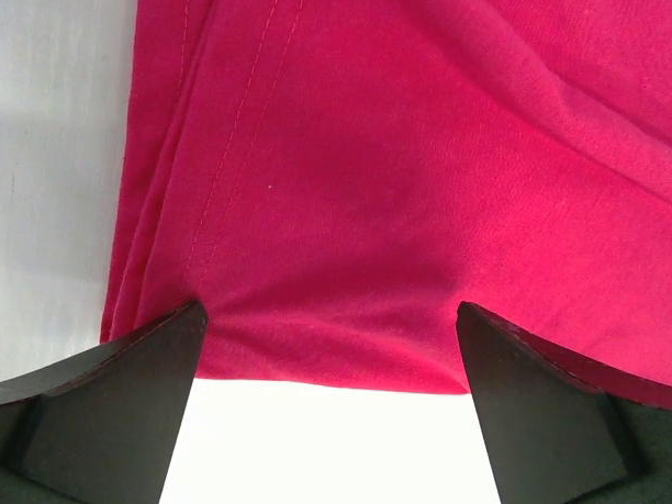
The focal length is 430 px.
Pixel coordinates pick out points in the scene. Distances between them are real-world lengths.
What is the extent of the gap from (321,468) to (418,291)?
0.338 feet

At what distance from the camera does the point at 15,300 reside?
135 mm

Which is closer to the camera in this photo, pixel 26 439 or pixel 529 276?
pixel 26 439

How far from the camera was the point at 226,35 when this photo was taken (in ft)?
0.37

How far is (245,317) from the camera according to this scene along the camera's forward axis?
141 millimetres

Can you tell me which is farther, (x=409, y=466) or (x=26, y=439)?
(x=409, y=466)

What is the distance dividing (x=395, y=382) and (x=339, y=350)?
0.03m

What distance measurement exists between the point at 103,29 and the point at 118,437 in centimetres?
10.2

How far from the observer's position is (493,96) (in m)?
0.13

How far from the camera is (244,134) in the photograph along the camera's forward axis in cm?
12.4

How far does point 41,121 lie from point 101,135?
0.01 meters

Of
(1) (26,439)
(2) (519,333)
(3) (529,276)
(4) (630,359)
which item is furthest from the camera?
(4) (630,359)

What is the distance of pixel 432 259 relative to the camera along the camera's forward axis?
146 mm

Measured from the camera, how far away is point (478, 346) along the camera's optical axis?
0.13m

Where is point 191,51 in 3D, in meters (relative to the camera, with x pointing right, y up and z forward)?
(-0.039, 0.053, 0.115)

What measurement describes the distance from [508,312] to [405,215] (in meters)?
0.06

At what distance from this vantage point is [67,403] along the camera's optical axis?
0.242 feet

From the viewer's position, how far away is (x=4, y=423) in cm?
6.0

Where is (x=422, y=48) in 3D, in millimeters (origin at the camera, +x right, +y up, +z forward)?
(24, 57, 123)

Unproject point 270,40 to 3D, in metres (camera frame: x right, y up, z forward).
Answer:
(-0.018, 0.056, 0.116)

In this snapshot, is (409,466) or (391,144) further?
(409,466)

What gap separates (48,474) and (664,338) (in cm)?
21.2

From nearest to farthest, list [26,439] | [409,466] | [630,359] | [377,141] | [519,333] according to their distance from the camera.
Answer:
[26,439], [519,333], [377,141], [630,359], [409,466]
